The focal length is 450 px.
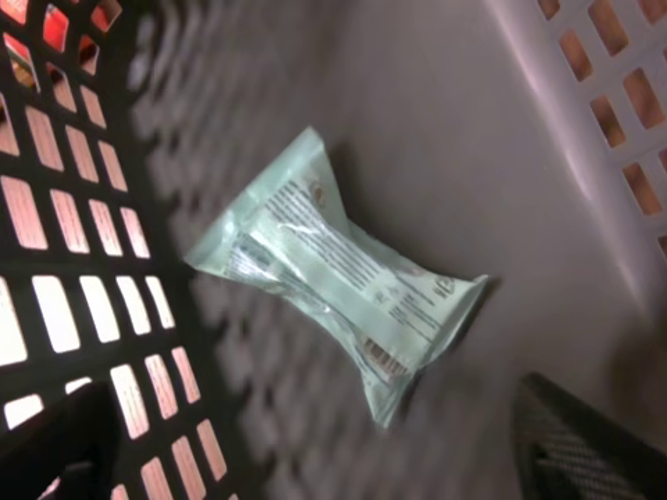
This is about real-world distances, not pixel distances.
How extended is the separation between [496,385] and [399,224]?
9.9 cm

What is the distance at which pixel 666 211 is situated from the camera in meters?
0.197

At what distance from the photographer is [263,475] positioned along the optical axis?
0.770 ft

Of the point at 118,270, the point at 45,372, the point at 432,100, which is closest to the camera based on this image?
the point at 45,372

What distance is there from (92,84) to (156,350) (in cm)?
14.7

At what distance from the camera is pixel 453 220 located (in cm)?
24.3

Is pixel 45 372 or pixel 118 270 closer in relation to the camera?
pixel 45 372

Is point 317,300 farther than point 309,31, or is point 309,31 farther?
point 309,31

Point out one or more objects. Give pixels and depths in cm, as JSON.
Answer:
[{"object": "pale teal snack pack", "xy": [332, 284], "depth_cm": 22.6}]

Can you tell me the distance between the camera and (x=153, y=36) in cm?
26.2

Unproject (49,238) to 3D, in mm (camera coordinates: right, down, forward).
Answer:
(-105, -4, 165)

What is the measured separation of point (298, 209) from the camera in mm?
229

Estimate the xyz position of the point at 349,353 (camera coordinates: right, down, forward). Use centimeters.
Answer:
(0.8, 5.4, 23.4)

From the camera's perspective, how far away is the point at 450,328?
225mm

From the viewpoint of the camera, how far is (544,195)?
234 mm

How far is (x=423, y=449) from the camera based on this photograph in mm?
237

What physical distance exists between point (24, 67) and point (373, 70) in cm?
16.9

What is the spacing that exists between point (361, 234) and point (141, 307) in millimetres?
115
